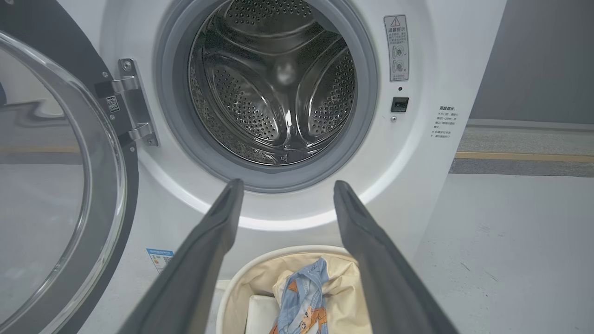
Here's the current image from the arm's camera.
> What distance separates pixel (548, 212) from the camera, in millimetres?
847
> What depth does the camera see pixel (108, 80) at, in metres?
0.30
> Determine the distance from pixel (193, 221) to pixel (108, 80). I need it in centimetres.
29
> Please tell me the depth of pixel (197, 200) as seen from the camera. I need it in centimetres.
46
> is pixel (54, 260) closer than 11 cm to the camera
no
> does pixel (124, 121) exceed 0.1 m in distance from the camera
yes
